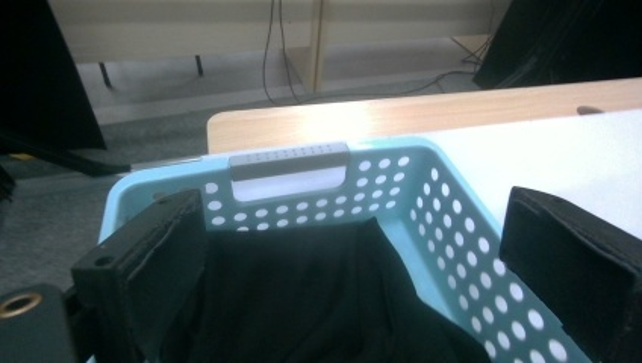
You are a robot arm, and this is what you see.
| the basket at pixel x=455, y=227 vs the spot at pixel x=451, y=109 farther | the spot at pixel x=451, y=109 |
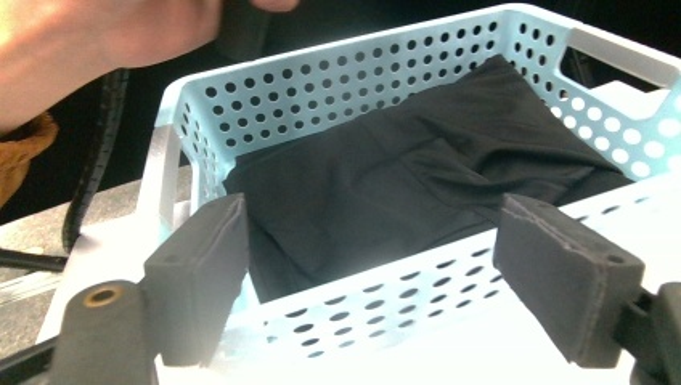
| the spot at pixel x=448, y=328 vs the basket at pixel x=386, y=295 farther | the spot at pixel x=448, y=328 |
